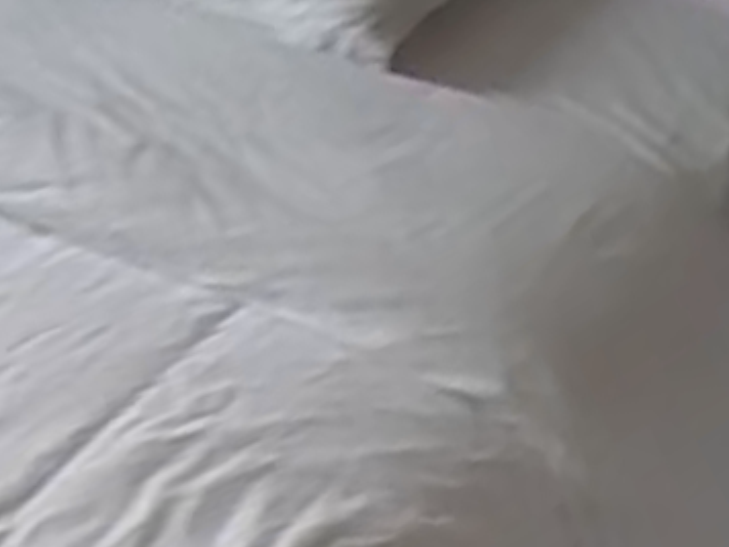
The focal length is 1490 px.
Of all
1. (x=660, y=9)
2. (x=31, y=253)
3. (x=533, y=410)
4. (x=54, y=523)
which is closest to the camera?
(x=54, y=523)

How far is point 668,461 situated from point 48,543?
1.706ft

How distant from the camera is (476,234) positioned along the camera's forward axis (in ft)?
4.128

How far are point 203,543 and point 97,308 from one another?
28.1 cm

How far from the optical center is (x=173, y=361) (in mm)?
1177

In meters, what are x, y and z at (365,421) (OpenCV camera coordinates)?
(0.001, 0.110, 1.122)

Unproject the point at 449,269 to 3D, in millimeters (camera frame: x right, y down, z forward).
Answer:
(70, -3, 1226)

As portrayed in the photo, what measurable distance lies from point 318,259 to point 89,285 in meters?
0.193

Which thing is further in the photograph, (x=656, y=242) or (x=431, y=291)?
(x=656, y=242)

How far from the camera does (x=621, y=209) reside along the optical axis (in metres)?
1.374

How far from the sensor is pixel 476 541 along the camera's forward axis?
105.2 centimetres

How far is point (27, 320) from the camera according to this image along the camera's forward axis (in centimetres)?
121.9

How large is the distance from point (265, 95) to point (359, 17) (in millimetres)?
173

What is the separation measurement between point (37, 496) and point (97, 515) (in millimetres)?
45

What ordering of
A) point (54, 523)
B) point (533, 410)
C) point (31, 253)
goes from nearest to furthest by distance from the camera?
point (54, 523) < point (533, 410) < point (31, 253)

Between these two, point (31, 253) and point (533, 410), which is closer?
point (533, 410)

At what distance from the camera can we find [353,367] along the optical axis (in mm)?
1154

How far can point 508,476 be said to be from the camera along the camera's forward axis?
1.112 meters

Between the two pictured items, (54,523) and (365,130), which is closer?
(54,523)

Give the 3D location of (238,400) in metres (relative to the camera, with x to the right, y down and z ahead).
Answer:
(-0.095, 0.096, 1.135)

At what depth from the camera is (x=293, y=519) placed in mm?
1046

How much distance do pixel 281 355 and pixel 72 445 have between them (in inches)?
6.88

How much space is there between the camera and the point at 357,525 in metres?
1.053
